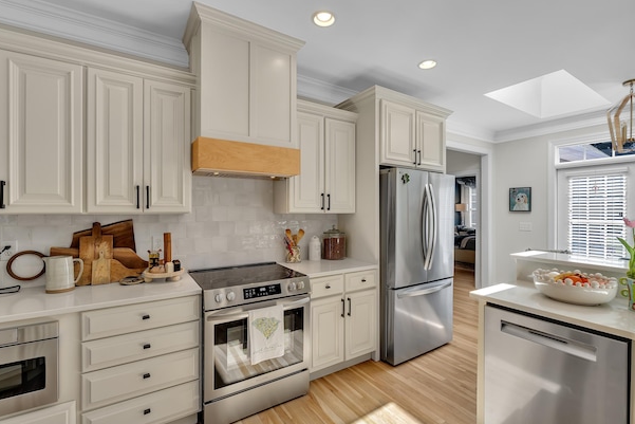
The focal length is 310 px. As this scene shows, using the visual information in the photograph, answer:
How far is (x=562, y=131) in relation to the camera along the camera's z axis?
4263 mm

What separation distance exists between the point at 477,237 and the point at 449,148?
1.71m

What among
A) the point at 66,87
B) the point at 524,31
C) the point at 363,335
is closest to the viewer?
the point at 66,87

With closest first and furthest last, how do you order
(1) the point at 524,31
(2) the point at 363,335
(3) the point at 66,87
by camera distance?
(3) the point at 66,87 → (1) the point at 524,31 → (2) the point at 363,335

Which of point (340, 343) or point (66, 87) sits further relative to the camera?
point (340, 343)

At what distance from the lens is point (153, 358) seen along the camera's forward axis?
1839 millimetres

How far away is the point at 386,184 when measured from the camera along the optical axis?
110 inches

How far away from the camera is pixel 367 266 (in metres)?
2.73

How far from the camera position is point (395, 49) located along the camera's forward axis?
245 cm

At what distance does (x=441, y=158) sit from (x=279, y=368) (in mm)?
2615

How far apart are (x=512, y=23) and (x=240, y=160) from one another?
6.95 feet

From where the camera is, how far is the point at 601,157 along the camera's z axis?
4.00 m

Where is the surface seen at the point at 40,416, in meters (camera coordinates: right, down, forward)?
(-1.38, 1.02, 1.57)

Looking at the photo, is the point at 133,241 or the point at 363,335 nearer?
the point at 133,241

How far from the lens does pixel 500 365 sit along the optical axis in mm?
1730

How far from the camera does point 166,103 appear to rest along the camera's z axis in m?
2.14

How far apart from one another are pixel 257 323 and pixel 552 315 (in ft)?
5.55

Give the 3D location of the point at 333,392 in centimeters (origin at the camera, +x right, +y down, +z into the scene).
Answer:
(12, 139, 237)

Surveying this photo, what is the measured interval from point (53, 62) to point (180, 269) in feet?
4.75

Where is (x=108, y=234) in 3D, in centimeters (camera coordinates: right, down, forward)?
(-149, 16, 221)

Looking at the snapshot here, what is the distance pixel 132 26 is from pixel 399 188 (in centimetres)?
241

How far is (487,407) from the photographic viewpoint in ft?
5.88
